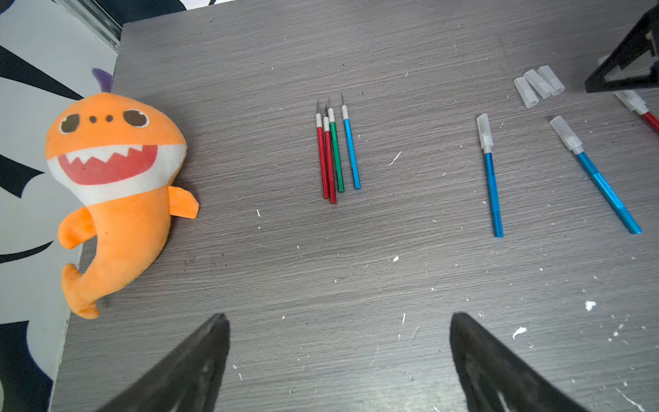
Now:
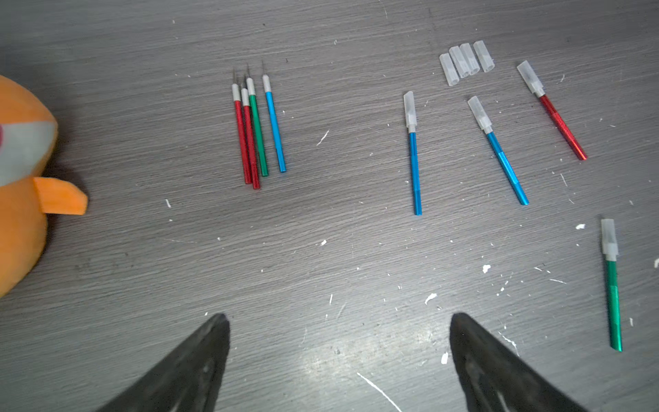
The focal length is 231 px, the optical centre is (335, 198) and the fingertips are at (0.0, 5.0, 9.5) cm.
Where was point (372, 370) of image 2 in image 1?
[452, 407]
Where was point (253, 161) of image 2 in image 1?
[331, 179]
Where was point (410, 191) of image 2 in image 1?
[489, 212]
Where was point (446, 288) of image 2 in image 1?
[539, 323]
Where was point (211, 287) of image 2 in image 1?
[289, 291]
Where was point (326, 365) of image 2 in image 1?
[399, 391]
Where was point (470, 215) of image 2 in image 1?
[562, 241]
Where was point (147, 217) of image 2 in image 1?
[241, 224]
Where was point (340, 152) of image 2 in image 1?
[412, 172]
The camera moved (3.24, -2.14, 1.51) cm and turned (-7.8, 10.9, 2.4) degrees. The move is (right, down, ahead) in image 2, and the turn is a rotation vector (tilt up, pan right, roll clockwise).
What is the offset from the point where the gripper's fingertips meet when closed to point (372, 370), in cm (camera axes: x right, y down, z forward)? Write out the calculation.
Same point in image 1: (452, 407)
Lens distortion: small
Corrected for the turn = (452, 407) rotated by (7.8, -10.9, -2.4) degrees = (399, 341)
Shift in y = 341 - 370 = -29 px
Pixels from centre = 341 - 198 = 143 px
Depth = (focal length * move down - pixels from centre * move ahead) / shift = (231 * (-2.14) - 143 * 1.51) / (-29) = (-494.34 - 215.93) / (-29) = -710.27 / (-29) = 24.5 cm
Right of the camera ~ 3.9 cm
Down from the camera ~ 17.1 cm
Offset = (right, down, depth) - fingertips = (3.9, 17.1, 24.5) - (0.0, 5.0, 9.5) = (3.9, 12.1, 15.0) cm
Between the fingers? no
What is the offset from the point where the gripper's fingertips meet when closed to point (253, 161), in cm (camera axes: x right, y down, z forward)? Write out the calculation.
Same point in image 1: (331, 179)
Lens distortion: small
Corrected for the turn = (331, 179) rotated by (7.8, -10.9, -2.4) degrees = (284, 147)
Shift in x = 284 - 253 = 31 px
Pixels from centre = 284 - 335 = -51 px
Depth = (focal length * move right - pixels from centre * move ahead) / shift = (231 * 3.24 - (-51) * 1.51) / 31 = (748.44 - (-77.01)) / 31 = 825.45 / 31 = 26.6 cm
Right of the camera ~ -9.5 cm
Down from the camera ~ -4.0 cm
Offset = (right, down, depth) - fingertips = (-9.5, -4.0, 26.6) - (0.0, 5.0, 9.5) = (-9.5, -9.0, 17.1) cm
Between the fingers? no
